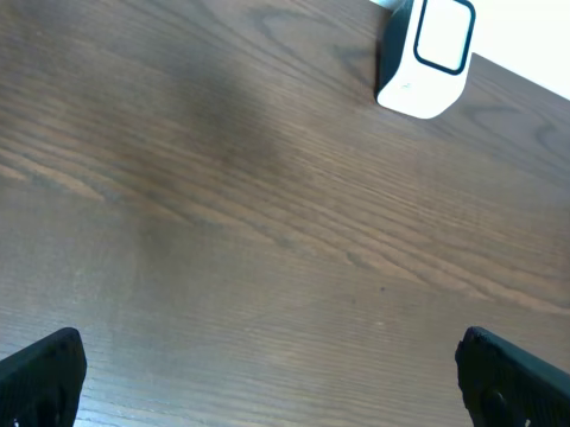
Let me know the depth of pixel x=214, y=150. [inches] Estimated at 14.8in.
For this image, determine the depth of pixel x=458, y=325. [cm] Around 44.3cm.
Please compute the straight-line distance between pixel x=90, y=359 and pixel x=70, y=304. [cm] Close to 4.7cm.
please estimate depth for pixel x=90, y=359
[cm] It's 29.6cm away.
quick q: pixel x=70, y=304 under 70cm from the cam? yes
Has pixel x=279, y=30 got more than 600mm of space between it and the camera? no
